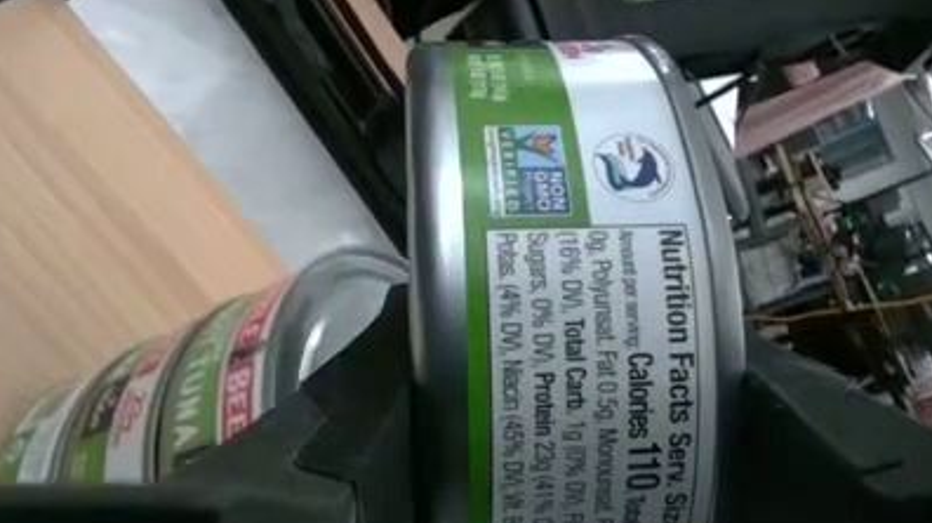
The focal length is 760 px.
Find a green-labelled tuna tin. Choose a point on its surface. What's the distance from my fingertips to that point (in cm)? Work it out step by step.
Where the fingertips would meet: at (555, 323), depth ≈ 10.9 cm
Green-labelled tuna tin: at (271, 335), depth ≈ 14.4 cm
Ahead = object depth − fingertip depth = 14.4 − 10.9 = 3.5 cm
Right of the fingertips ≈ -5.0 cm
Down from the fingertips ≈ 0.8 cm
Straight-line distance = √(ahead² + right² + down²) = √(3.5² + (-5.0)² + 0.8²) = 6.2 cm
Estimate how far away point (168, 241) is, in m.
0.255
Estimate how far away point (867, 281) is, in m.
4.369
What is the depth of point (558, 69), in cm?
9.6
